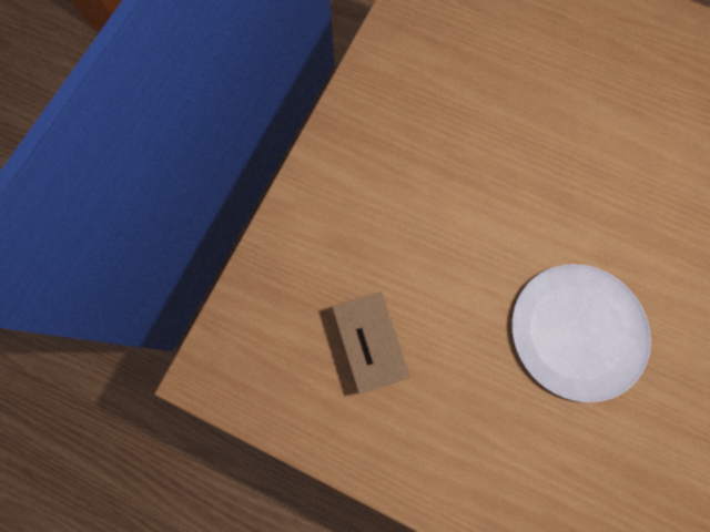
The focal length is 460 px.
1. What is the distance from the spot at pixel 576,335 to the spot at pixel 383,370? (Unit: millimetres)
312 millimetres
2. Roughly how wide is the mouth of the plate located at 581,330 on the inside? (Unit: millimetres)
206 millimetres
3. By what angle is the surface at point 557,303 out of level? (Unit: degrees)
0°
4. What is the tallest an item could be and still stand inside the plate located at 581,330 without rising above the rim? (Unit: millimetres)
14 millimetres
